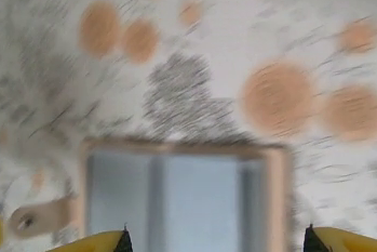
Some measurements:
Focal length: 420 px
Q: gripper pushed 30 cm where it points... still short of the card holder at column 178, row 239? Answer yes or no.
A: No
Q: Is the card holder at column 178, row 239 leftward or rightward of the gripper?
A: Left
